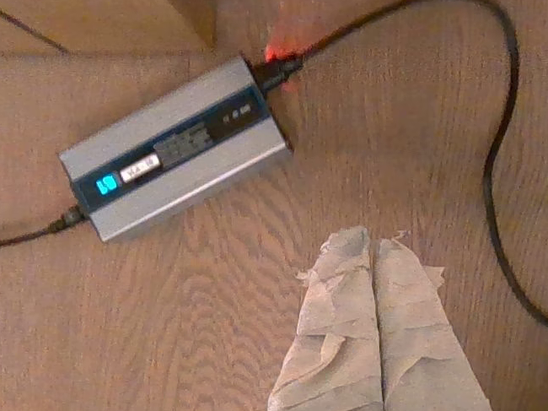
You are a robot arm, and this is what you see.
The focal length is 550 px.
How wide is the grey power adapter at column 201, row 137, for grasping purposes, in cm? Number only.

11

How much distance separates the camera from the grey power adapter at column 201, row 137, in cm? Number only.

56

